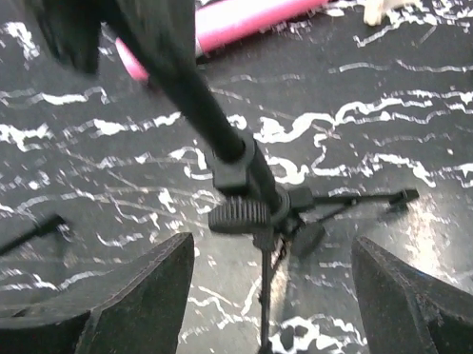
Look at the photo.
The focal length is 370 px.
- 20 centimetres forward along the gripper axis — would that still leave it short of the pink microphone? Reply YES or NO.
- YES
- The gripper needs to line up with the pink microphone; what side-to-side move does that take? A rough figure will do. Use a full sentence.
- Measured left/right from the fingertips, the pink microphone sits 3 centimetres to the left.
